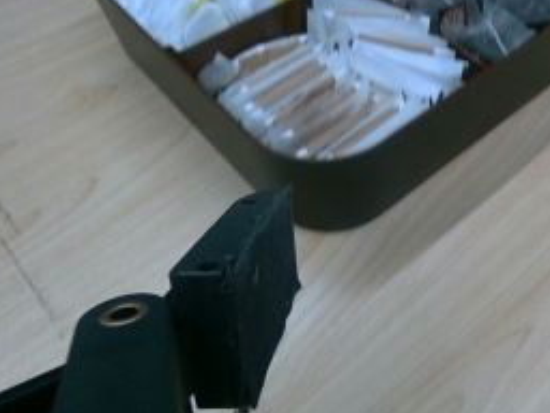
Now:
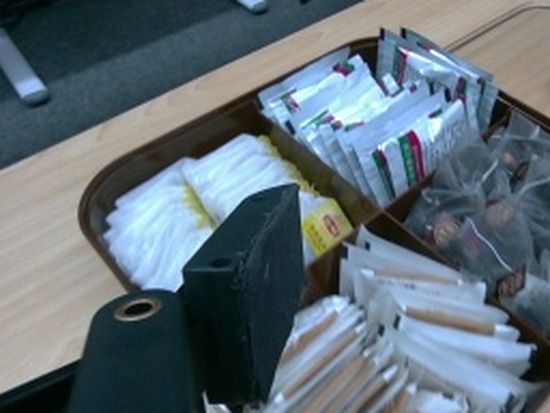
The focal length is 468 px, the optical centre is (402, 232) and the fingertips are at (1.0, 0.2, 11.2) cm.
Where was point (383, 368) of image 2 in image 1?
[334, 70]
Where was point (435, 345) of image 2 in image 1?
[381, 58]
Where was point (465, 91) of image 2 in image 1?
out of view
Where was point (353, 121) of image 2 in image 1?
out of view
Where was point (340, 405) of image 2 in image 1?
[295, 91]
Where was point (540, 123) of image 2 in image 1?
out of view
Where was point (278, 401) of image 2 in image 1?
[244, 91]
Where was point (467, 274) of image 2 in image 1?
[414, 11]
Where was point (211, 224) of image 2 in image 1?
out of view
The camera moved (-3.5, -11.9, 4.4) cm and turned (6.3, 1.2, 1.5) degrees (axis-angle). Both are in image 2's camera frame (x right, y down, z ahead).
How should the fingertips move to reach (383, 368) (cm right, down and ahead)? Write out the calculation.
Same point in image 1: (334, 70)
Lens distortion: small
Corrected for the turn = (334, 70) rotated by (-6.3, -1.2, -1.5) degrees = (323, 127)
Disparity in y = 127 - 368 = -241 px
Pixels from centre = 127 - 232 = -105 px
Depth = (focal length × move down - pixels from centre × move ahead) / disparity = (468 × (-11.9) - (-105) × 4.4) / (-241) = (-5569.2 - (-462)) / (-241) = -5107.2 / (-241) = 21.2 cm
Right of the camera = (x - centre x) × depth / focal length = (383 - 402) × 21.2 / 468 = -0.9 cm
Down from the camera = (y - centre y) × depth / focal length = (368 - 232) × 21.2 / 468 = 6.2 cm
From the fingertips = (right, down, depth) - fingertips = (-0.9, 6.2, 21.2) - (1.0, 0.2, 11.2) = (-1.9, 6.0, 10.0) cm
Would the fingertips close on that exact spot? no
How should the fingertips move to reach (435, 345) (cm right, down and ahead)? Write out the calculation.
Same point in image 1: (381, 58)
Lens distortion: small
Corrected for the turn = (381, 58) rotated by (-6.3, -1.2, -1.5) degrees = (368, 115)
Disparity in y = 115 - 345 = -230 px
Pixels from centre = 115 - 232 = -117 px
Depth = (focal length × move down - pixels from centre × move ahead) / disparity = (468 × (-11.9) - (-117) × 4.4) / (-230) = (-5569.2 - (-514.8)) / (-230) = -5054.4 / (-230) = 22.0 cm
Right of the camera = (x - centre x) × depth / focal length = (435 - 402) × 22.0 / 468 = 1.6 cm
Down from the camera = (y - centre y) × depth / focal length = (345 - 232) × 22.0 / 468 = 5.3 cm
From the fingertips = (right, down, depth) - fingertips = (1.6, 5.3, 22.0) - (1.0, 0.2, 11.2) = (0.6, 5.1, 10.8) cm
Would the fingertips close on that exact spot? no
